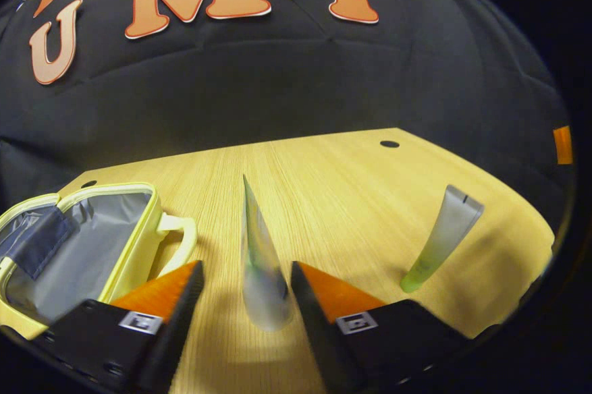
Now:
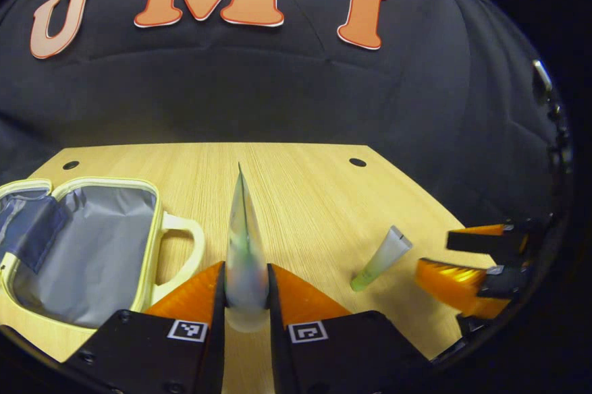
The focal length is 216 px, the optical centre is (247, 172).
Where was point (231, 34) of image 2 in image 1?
[222, 30]
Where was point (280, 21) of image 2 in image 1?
[268, 9]
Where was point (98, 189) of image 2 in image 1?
[104, 198]
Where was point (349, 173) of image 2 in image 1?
[381, 156]
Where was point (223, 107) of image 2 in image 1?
[232, 106]
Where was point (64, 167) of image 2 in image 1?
[82, 187]
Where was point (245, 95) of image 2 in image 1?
[252, 90]
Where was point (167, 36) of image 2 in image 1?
[160, 42]
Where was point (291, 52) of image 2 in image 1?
[289, 37]
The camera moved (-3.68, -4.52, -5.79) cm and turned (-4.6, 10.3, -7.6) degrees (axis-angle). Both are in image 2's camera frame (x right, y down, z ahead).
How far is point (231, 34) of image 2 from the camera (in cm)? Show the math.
Same point in image 1: (222, 30)
Lens distortion: too large to triangulate
Depth ≈ 42.8 cm
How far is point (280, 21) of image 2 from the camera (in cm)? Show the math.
Same point in image 1: (268, 9)
Lens distortion: too large to triangulate
Depth ≈ 40.9 cm
